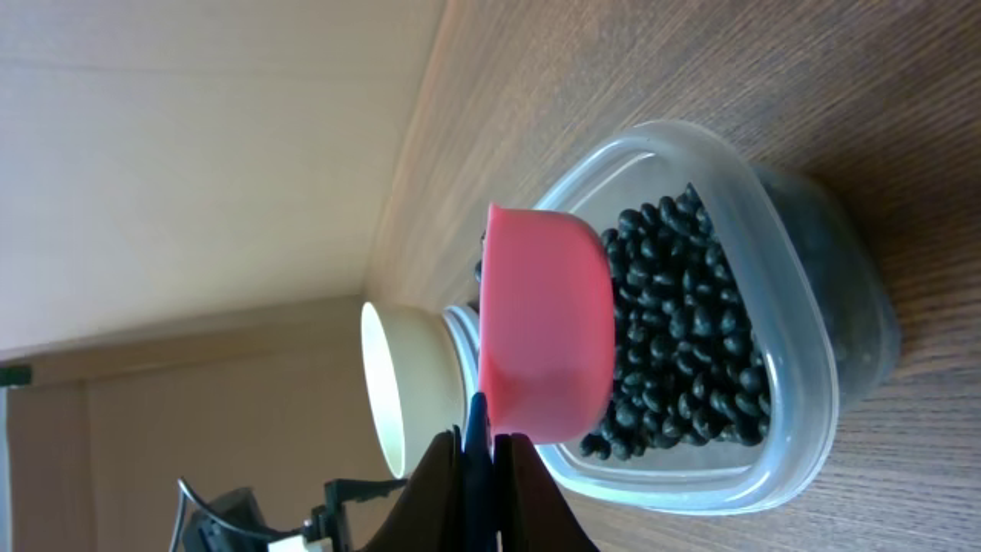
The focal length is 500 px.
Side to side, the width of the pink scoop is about 3 centimetres.
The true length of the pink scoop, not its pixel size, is 6 centimetres.
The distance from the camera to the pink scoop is 13 centimetres.
